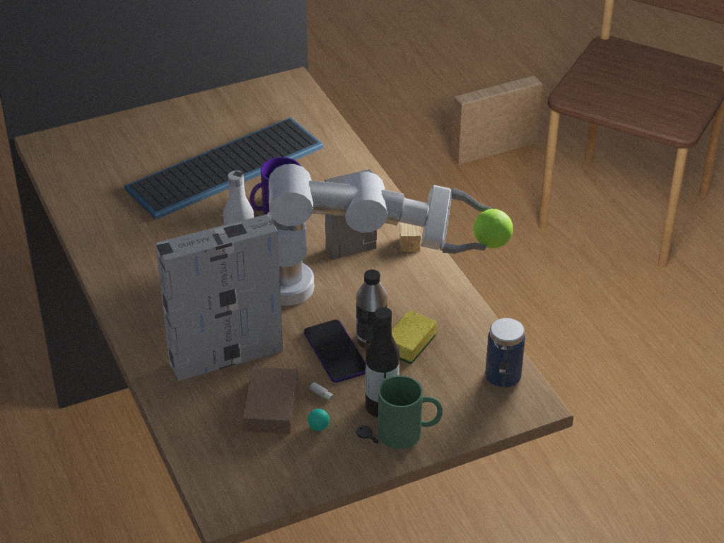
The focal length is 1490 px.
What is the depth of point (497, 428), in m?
2.680
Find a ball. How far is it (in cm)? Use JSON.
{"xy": [318, 419], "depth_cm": 264.8}
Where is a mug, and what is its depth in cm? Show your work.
Pixel: (403, 411)
Edge pixels: (378, 434), (422, 390)
Size in pixels = √((422 - 378)² + (434 - 390)²) = 62 px
Real size ≈ 11.2 cm
Distance from the camera = focal length × real size / size in pixels = 1490 × 11.2 / 62 = 269.2 cm
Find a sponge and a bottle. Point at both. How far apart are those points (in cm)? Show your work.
Sponge: at (413, 335), depth ≈ 280.9 cm
Bottle: at (380, 358), depth ≈ 260.6 cm
Offset in the image plane ≈ 7.2 cm
Depth offset = 280.9 - 260.6 = 20.3 cm
Straight-line distance = √(offset in the image plane² + depth offset²) = √(7.2² + 20.3²) = 21.5 cm
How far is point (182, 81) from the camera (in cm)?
345.1
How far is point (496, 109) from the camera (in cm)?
465.4
